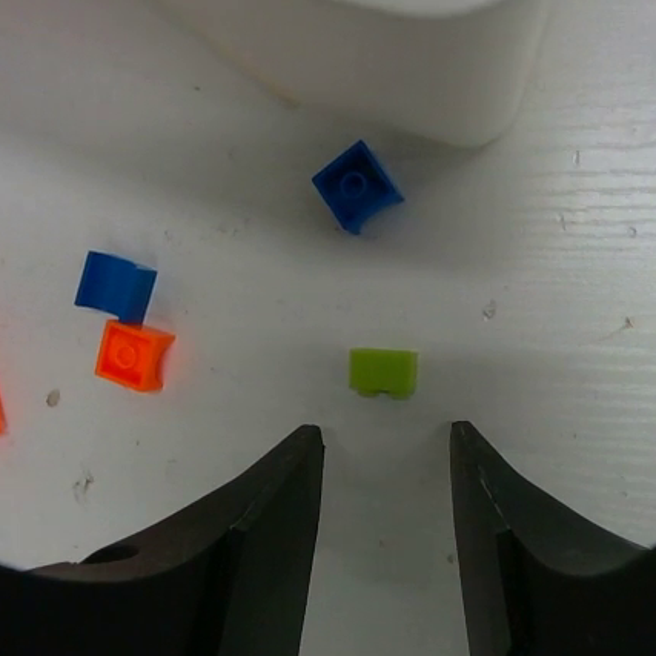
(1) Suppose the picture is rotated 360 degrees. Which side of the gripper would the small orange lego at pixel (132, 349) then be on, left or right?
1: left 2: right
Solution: 1
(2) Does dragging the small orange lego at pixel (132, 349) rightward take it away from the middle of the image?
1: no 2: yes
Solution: 1
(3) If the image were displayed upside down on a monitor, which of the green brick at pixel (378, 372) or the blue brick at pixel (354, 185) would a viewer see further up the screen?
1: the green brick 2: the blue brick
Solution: 1
